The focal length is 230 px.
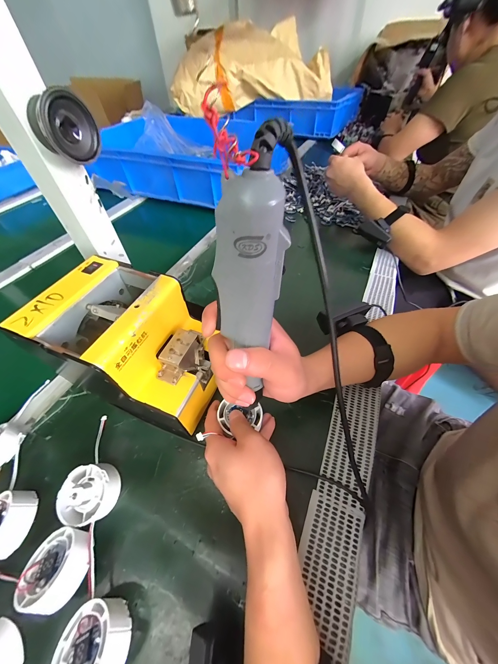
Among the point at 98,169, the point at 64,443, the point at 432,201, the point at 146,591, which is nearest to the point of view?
the point at 146,591

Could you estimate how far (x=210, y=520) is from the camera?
238mm

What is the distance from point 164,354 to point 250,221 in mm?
181

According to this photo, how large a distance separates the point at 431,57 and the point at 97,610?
181.0 cm

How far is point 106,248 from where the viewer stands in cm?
32.9

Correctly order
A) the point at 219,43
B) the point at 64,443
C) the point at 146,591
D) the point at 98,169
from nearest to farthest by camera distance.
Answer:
1. the point at 146,591
2. the point at 64,443
3. the point at 98,169
4. the point at 219,43

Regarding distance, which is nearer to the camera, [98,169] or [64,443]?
[64,443]

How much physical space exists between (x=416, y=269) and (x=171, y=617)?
2.204ft

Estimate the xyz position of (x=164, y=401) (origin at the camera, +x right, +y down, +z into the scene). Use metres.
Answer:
(-0.089, 0.074, 0.244)

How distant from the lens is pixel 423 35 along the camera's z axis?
44.44 inches

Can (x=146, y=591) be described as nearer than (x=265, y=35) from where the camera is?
Yes

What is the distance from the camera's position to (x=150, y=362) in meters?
0.261

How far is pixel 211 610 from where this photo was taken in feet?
0.635

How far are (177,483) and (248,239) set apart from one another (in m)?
0.271

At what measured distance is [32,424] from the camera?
1.005 ft

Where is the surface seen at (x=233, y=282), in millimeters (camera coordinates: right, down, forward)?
(-10, -30, 147)

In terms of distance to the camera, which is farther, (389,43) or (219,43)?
(389,43)

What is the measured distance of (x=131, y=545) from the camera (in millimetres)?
229

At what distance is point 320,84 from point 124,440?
60.96 inches

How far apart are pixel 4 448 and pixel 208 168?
657mm

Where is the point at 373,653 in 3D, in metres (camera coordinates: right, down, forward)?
(0.357, 0.920, 0.631)

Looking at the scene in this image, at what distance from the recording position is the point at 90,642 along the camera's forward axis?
172mm

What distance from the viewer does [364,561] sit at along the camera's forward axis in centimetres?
33.4
